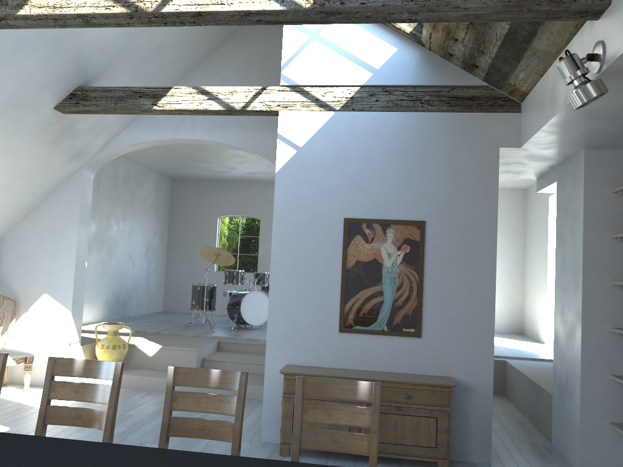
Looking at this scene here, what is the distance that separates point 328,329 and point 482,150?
2133 mm

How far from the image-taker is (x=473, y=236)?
4.81 meters

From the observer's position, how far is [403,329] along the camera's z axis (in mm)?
4835

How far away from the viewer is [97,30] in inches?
198

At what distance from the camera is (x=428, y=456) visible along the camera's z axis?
174 inches

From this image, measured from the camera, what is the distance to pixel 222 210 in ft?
38.8

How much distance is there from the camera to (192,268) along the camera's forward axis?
1184 centimetres

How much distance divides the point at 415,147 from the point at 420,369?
6.57 feet

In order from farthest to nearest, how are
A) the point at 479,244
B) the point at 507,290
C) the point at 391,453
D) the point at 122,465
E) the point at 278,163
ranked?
the point at 507,290 → the point at 278,163 → the point at 479,244 → the point at 391,453 → the point at 122,465

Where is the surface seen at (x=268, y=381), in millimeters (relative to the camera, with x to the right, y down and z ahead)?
(-395, 1365, 4973)

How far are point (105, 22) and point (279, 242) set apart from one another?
7.84ft

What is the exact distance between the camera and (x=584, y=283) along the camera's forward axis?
15.3ft

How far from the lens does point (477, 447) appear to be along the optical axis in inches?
184

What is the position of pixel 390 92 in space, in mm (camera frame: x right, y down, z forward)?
(734, -1317, 5025)

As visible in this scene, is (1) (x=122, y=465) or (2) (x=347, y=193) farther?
(2) (x=347, y=193)

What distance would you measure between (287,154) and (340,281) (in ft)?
4.25

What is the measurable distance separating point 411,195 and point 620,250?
1829 mm

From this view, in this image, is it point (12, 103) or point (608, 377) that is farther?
point (12, 103)

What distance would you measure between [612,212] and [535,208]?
18.9ft

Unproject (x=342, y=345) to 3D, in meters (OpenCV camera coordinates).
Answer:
(0.28, 1.01, 4.90)

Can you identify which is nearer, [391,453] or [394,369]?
[391,453]

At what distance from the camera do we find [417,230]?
488cm

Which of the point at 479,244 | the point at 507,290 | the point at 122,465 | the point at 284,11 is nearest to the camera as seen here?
the point at 122,465
